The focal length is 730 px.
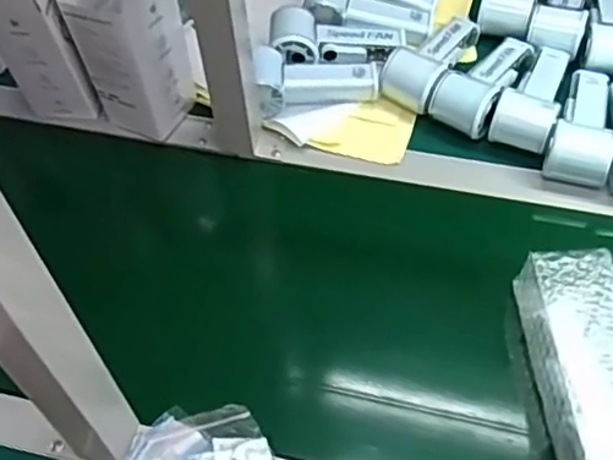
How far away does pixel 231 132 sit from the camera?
29.37 inches

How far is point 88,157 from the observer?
1009 millimetres

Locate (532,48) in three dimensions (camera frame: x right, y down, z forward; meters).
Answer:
(0.251, -0.202, 0.806)

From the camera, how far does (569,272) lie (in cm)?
59.6

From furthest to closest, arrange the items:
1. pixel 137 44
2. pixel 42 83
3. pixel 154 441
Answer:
pixel 42 83 > pixel 137 44 > pixel 154 441

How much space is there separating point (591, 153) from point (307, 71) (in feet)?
0.998

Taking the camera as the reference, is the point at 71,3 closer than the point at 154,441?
No

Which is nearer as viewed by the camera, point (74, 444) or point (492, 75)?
point (74, 444)

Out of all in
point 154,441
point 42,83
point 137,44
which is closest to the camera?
point 154,441

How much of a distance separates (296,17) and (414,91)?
0.158 m

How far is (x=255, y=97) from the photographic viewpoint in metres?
0.741

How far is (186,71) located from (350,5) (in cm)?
20.6

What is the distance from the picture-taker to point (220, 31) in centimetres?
64.5

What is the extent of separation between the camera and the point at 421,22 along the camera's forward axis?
0.832 m

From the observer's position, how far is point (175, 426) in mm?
587

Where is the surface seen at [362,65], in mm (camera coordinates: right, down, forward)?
(60, -175, 777)

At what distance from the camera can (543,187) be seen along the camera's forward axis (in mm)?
731

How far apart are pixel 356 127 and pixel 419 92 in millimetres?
74

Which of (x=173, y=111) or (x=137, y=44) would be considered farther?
(x=173, y=111)

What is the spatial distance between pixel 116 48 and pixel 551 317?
0.455 metres

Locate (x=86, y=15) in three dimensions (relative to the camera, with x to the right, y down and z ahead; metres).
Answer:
(-0.209, -0.204, 0.698)

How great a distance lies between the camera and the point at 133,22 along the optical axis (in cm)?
67.2

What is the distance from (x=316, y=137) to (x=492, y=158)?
18.4 centimetres
